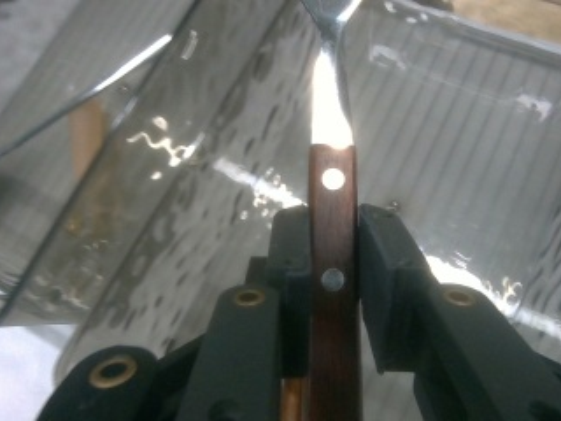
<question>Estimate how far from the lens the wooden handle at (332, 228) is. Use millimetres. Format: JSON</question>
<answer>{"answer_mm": 87}</answer>
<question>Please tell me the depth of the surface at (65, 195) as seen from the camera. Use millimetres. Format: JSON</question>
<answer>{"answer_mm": 238}</answer>
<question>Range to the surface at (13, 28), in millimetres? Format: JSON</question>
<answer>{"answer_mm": 250}</answer>
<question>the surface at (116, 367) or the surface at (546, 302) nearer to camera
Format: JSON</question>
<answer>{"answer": "surface at (116, 367)"}</answer>
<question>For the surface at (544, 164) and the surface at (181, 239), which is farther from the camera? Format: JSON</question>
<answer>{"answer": "surface at (544, 164)"}</answer>
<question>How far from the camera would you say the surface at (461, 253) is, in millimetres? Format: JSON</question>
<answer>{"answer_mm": 193}</answer>
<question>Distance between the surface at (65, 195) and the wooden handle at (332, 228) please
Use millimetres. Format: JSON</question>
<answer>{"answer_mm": 209}</answer>
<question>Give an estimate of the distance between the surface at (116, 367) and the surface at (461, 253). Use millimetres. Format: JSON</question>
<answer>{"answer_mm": 180}</answer>
